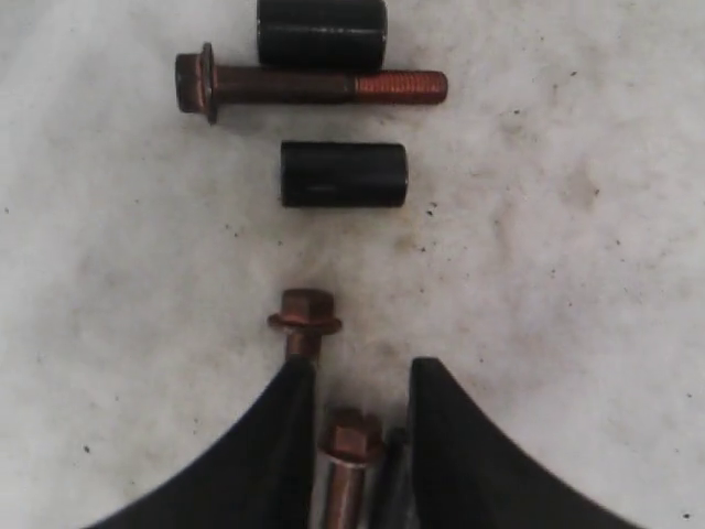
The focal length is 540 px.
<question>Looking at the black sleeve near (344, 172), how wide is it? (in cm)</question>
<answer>About 1.7 centimetres.</answer>
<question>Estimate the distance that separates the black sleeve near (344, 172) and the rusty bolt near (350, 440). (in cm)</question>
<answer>Somewhere around 7.1 centimetres.</answer>
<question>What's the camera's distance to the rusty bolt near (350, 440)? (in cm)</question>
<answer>I'd say 14.6 centimetres.</answer>
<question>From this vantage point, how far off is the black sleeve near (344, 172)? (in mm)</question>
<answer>Depth: 143 millimetres.</answer>
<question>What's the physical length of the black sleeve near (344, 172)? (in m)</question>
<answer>I'd guess 0.033 metres.</answer>
